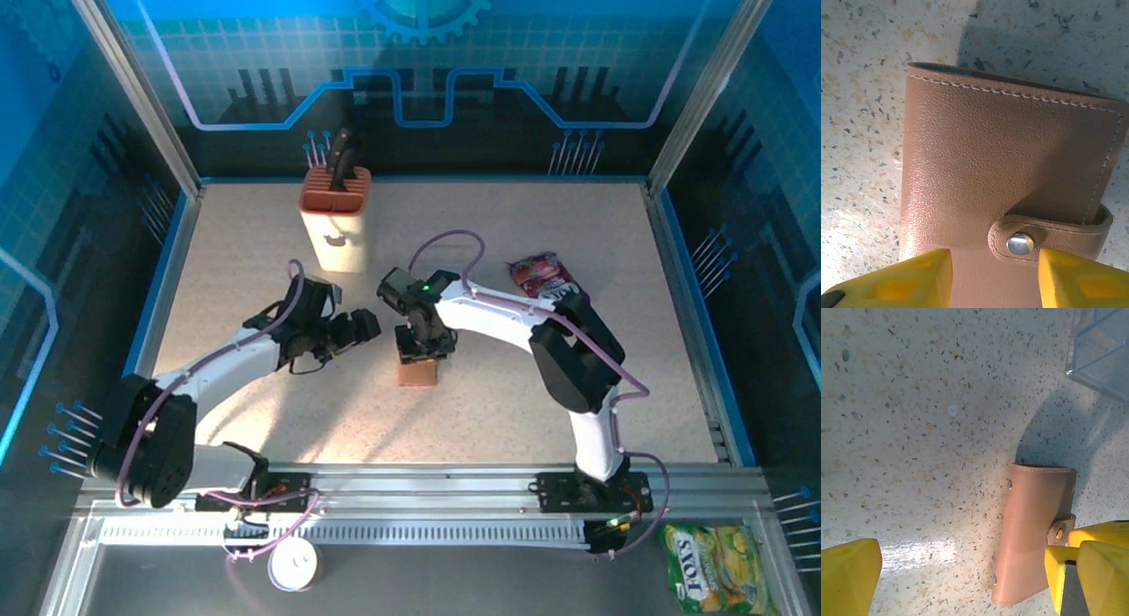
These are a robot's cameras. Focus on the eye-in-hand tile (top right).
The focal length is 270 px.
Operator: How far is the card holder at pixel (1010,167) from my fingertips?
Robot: About 3.4 centimetres.
